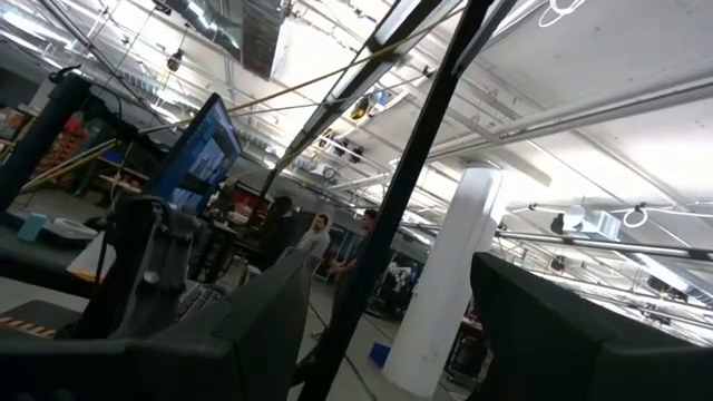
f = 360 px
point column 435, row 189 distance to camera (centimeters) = 488.8
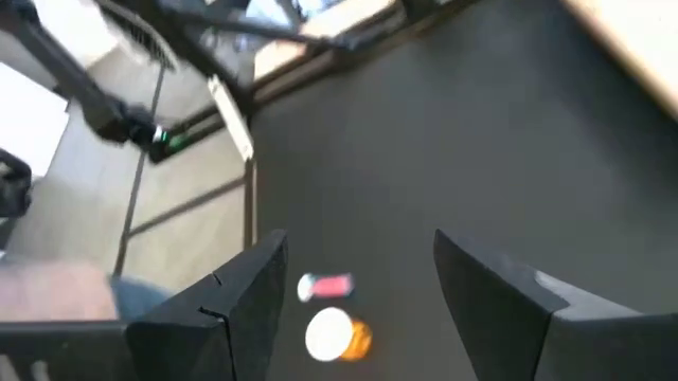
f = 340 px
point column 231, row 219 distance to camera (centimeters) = 202.5
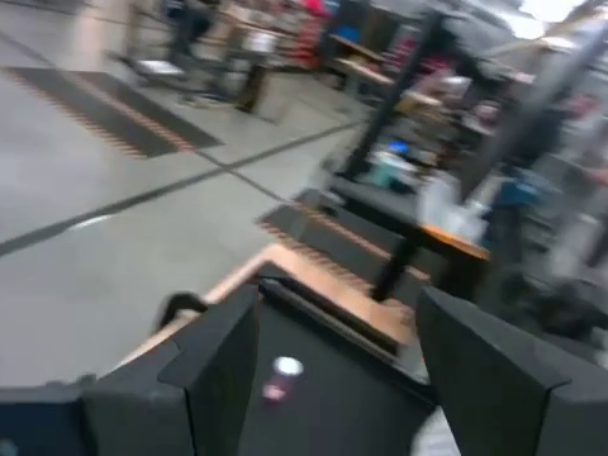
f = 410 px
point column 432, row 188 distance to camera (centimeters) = 101.5
